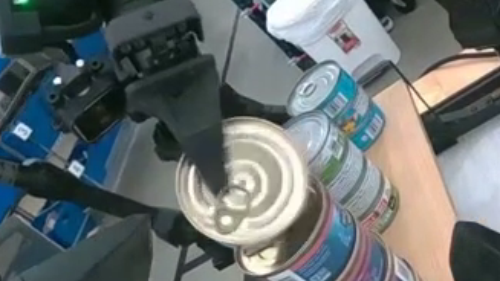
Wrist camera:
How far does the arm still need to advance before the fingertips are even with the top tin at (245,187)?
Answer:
20.4 centimeters
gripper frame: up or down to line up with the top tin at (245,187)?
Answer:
down
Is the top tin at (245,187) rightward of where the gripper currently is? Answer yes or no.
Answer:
no
